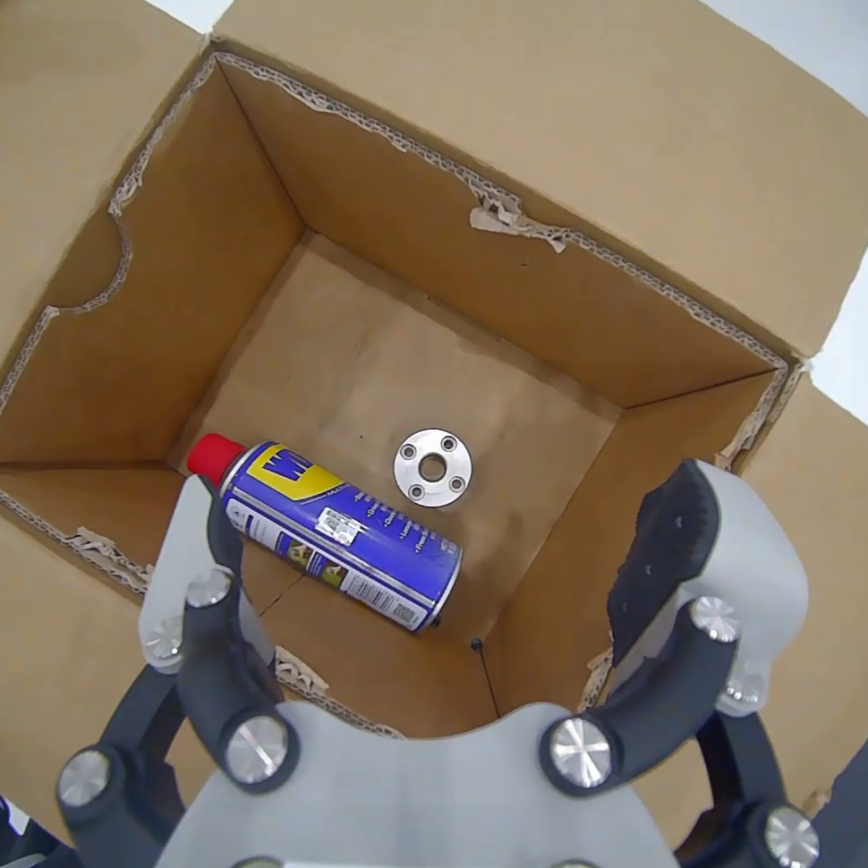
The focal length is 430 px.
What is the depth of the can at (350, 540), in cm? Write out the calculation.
Real size ≈ 19.7 cm
Edge pixels: (192, 449), (447, 597)
Size in pixels = √((447 − 192)² + (597 − 449)²) = 295 px
Distance = focal length × real size ÷ size in pixels = 430 × 19.7 ÷ 295 = 28.7 cm
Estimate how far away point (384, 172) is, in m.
0.206
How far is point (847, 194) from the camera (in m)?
0.173
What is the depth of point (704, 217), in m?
0.174
